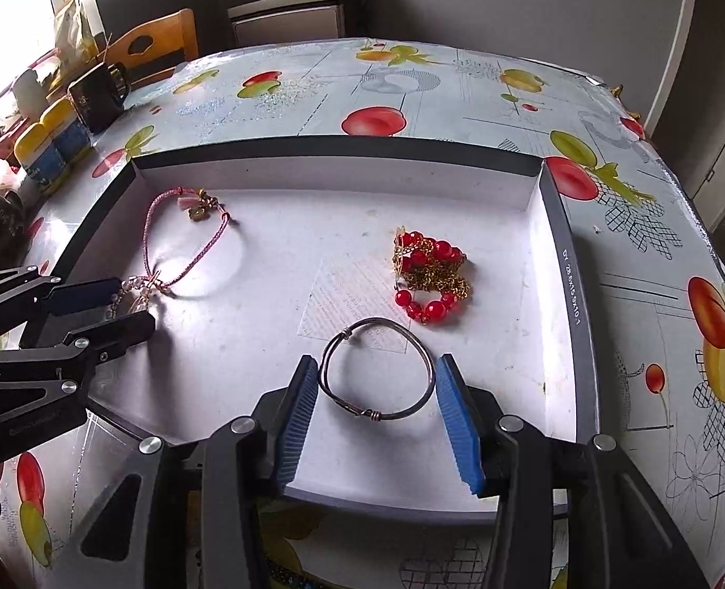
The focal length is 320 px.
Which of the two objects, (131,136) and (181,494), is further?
(131,136)

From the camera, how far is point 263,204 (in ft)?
0.640

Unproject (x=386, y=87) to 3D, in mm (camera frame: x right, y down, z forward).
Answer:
(24, -217, 286)

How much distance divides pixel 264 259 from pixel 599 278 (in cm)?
19.4

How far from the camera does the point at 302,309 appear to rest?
0.502 ft

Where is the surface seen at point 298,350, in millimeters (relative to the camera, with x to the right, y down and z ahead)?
(-29, 25, 142)

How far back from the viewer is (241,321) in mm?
152

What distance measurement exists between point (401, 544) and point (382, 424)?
0.053 meters

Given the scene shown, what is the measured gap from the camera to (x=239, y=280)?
0.541 feet

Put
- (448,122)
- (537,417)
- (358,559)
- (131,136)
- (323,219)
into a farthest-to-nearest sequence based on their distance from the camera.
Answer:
1. (131,136)
2. (448,122)
3. (323,219)
4. (537,417)
5. (358,559)

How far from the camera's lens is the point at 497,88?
283mm

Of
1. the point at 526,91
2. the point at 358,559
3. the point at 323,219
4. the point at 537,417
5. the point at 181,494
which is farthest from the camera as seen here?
the point at 526,91

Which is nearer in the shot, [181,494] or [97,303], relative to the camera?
[181,494]

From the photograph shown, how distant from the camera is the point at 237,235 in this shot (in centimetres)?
18.3

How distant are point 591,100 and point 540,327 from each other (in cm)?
37.5

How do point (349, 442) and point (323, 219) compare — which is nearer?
point (349, 442)

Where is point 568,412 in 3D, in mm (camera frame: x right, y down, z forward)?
(77, 46, 98)

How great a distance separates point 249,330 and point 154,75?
0.738 meters

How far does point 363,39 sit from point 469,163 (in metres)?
0.407

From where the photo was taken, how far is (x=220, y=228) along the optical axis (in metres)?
0.188

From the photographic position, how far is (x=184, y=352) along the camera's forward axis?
14.5 cm

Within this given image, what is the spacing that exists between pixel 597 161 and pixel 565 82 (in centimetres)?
22.4

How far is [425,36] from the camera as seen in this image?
93.2 cm
